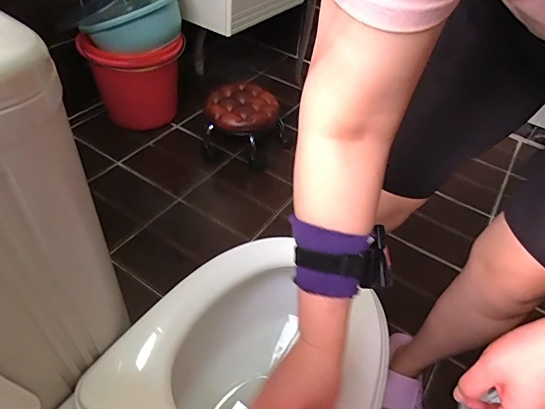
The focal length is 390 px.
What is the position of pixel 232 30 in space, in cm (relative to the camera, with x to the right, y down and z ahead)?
(-14.1, -61.3, 138.9)

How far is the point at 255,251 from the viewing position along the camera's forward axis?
0.683 metres

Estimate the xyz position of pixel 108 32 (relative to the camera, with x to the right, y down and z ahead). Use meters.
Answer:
(-0.508, -0.534, 1.219)

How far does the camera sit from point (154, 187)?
1413 mm

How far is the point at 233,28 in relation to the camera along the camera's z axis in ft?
4.552

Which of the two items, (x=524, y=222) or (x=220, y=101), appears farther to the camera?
(x=220, y=101)

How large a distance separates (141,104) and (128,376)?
1.222 meters

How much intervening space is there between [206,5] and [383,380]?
123.0cm

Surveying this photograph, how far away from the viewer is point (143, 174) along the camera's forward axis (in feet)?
4.675

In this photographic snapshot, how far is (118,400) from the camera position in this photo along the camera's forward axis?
488 mm

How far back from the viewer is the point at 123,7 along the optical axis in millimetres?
1207

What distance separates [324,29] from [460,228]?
936mm

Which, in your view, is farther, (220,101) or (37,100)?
(220,101)

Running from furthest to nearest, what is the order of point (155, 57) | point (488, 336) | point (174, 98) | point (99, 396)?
point (174, 98)
point (155, 57)
point (488, 336)
point (99, 396)

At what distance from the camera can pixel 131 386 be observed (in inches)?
19.90

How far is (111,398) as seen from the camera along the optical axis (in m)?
0.489

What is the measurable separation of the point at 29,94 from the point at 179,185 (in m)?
1.158

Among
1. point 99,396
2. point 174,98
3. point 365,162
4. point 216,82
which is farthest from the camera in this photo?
point 216,82

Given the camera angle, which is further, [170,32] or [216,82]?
[216,82]

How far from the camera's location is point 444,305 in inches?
29.73

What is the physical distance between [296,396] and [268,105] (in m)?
1.148

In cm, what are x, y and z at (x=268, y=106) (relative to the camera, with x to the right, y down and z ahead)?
(-1.3, -34.6, 138.6)

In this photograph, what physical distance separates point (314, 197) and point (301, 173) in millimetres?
27
